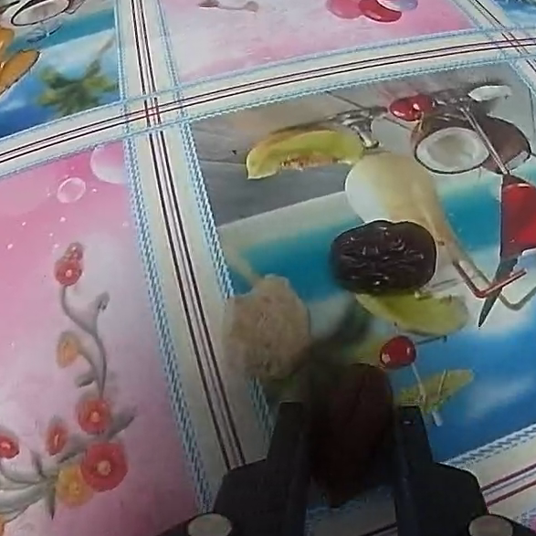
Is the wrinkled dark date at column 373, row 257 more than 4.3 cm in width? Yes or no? no
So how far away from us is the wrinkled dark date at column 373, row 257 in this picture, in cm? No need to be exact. ~14 cm
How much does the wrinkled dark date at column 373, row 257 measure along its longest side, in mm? ~26 mm
